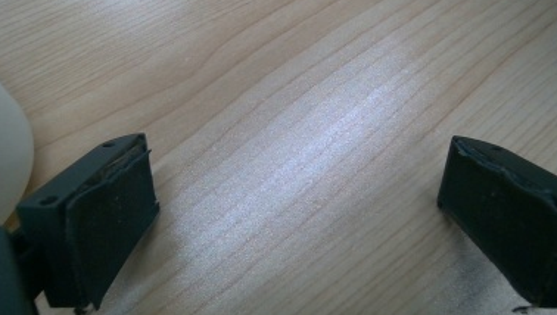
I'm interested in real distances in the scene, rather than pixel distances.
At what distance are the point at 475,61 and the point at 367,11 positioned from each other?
0.155ft

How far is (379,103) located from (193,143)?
6.7 centimetres

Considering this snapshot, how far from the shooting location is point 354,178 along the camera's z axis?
0.344 ft

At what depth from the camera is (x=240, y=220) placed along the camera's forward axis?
0.098 meters

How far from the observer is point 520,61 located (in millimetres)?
126

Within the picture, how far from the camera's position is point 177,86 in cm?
11.7

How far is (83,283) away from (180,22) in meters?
0.104

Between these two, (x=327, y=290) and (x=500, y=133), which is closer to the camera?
(x=327, y=290)

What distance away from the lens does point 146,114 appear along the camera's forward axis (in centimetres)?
11.2

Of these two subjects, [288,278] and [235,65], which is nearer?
[288,278]

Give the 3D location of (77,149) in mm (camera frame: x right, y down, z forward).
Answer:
(-67, -3, 105)

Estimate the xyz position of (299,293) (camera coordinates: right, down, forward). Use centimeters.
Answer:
(0.6, 3.9, 9.0)

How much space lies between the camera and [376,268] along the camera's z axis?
9.4 cm

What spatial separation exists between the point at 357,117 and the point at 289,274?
5.8 centimetres

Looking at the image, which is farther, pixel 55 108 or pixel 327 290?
pixel 55 108

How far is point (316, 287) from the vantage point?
9.1 cm

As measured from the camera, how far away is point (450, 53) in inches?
4.97

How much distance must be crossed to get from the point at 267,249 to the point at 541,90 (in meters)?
0.118

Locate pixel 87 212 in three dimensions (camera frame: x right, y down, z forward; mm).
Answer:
(-37, 11, 62)

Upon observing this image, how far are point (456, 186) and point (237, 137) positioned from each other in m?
0.067

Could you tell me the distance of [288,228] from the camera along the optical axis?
0.098 meters
